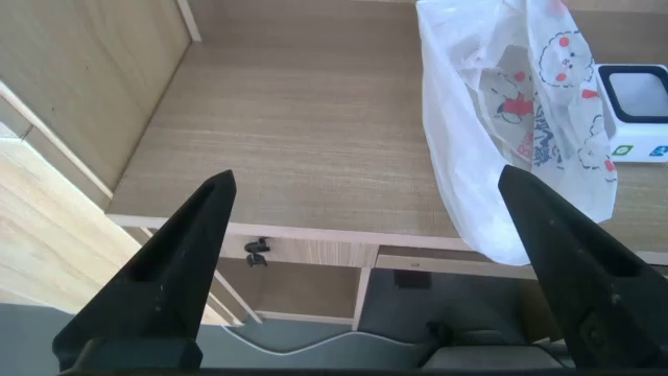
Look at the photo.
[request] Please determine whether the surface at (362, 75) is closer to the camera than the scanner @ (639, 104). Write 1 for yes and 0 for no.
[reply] 0
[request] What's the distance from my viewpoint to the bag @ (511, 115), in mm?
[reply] 484 mm or so.
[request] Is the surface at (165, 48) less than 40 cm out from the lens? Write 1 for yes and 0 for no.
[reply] 0
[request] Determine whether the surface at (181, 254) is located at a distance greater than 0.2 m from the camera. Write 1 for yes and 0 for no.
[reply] 0
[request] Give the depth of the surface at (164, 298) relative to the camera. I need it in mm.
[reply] It's roughly 78 mm from the lens.
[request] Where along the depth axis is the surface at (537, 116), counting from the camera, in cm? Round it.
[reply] The depth is 45 cm.
